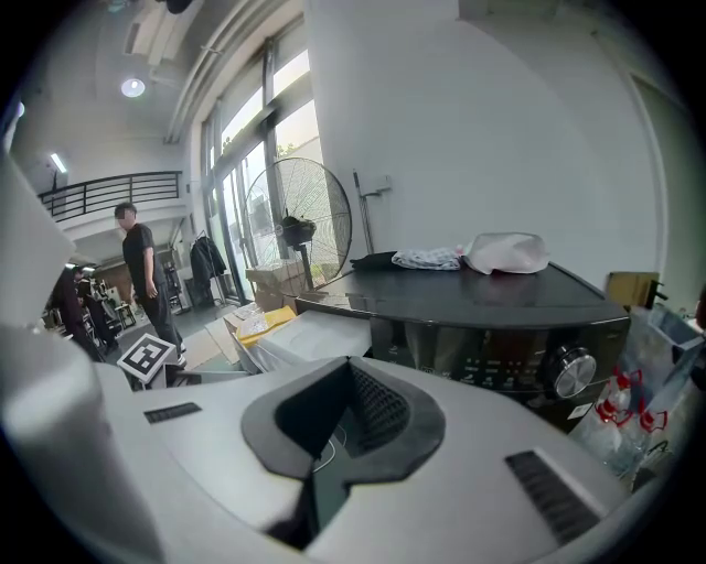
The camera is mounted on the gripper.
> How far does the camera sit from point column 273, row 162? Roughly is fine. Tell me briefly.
That's 1.7 m.
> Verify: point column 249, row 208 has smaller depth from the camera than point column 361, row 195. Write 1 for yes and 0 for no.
0
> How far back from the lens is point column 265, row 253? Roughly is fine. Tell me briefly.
Approximately 2.2 m.
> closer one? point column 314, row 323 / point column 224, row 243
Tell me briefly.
The closer one is point column 314, row 323.
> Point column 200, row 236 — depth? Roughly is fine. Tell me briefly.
That's 2.6 m.
